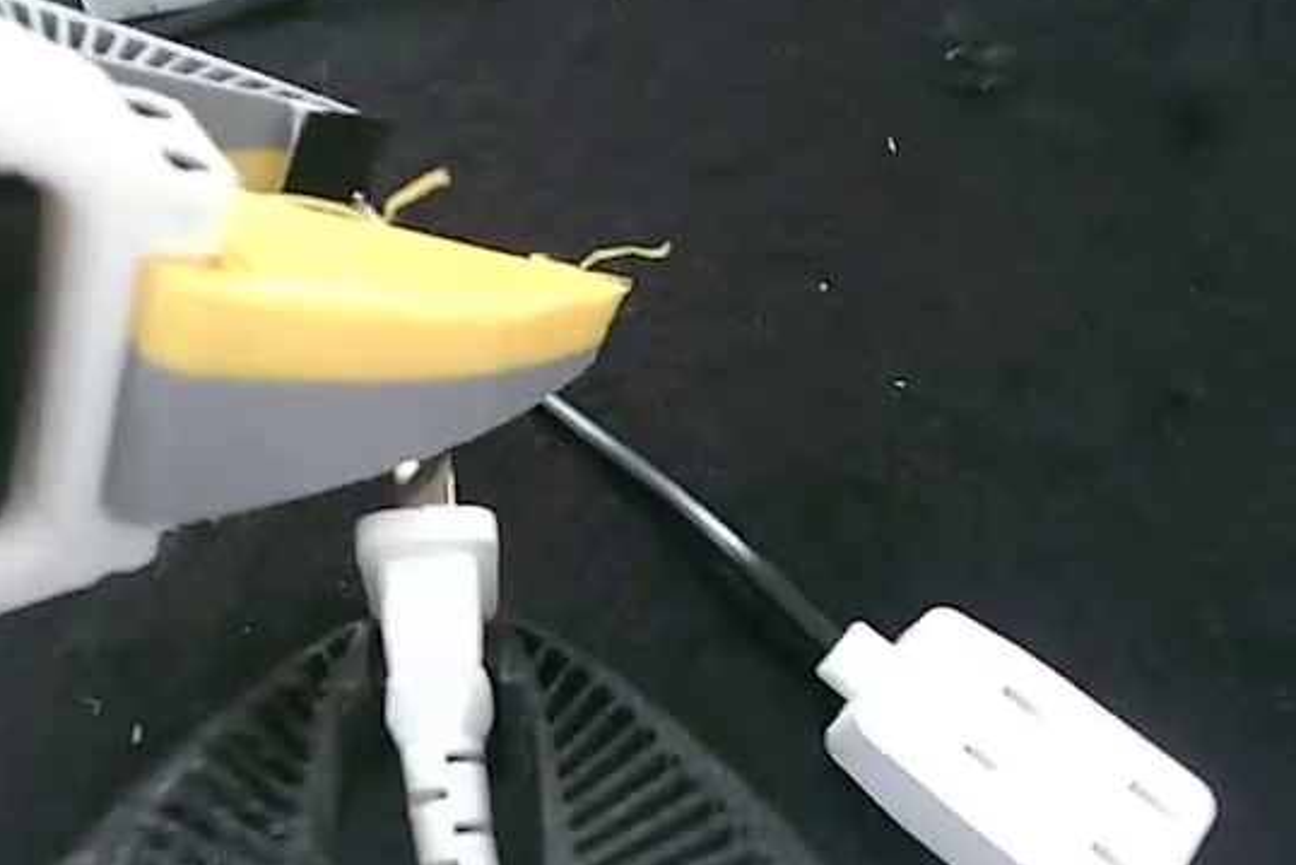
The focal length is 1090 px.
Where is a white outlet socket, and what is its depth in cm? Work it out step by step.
Position in the image: (1020, 774)
Opposite edges: (940, 858), (1071, 685)
Apparent span = √((1071 - 940)² + (858 - 685)²) = 217 px
Real span ≈ 3.3 cm
Depth = focal length × real span / apparent span = 1090 × 3.3 / 217 = 16.6 cm
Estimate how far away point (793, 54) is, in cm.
25.0
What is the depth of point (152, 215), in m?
0.075
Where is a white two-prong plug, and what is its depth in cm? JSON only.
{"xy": [434, 668], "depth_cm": 11.5}
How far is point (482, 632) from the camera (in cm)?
11.9
